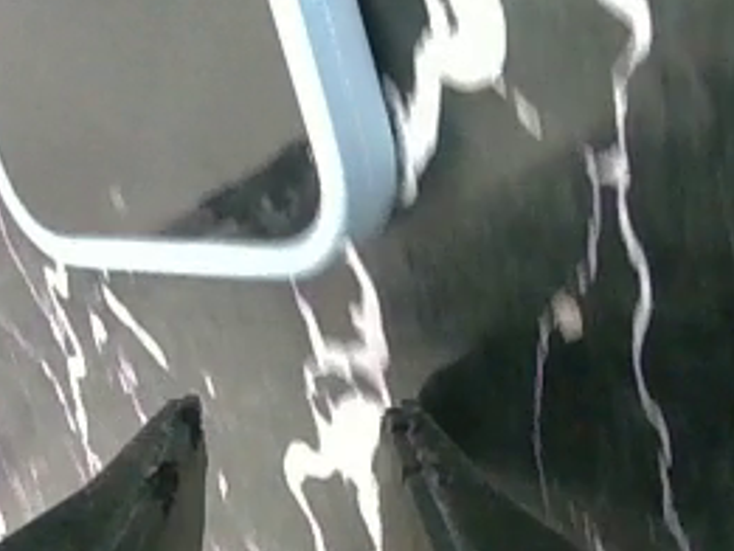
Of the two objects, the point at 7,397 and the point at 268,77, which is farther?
the point at 7,397

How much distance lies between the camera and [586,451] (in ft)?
0.434

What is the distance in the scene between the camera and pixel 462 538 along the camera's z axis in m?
0.096

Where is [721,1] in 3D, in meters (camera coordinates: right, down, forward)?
(0.031, -0.024, 0.098)

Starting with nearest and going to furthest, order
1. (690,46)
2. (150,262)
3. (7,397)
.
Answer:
(690,46) < (150,262) < (7,397)

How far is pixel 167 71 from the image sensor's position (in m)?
0.135

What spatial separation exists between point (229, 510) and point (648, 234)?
0.107m

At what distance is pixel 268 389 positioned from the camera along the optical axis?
0.559 ft

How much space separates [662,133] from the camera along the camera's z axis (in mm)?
108

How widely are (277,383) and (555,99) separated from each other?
72 mm

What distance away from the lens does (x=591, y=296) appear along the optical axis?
0.400ft

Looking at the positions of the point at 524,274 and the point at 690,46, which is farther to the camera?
the point at 524,274

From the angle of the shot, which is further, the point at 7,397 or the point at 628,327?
the point at 7,397

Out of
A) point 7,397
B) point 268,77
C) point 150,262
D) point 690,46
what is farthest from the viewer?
point 7,397

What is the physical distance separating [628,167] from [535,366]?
0.030 meters

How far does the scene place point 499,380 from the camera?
0.137 metres

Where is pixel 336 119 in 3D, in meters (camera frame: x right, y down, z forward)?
(-0.004, -0.017, 0.121)

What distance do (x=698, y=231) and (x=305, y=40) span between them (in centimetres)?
4.5

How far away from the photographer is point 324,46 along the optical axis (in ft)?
0.390

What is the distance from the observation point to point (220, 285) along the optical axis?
0.167 m

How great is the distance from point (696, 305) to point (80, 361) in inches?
5.13

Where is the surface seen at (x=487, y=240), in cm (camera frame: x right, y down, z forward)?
(1.4, -0.4, 12.8)

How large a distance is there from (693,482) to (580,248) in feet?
0.095
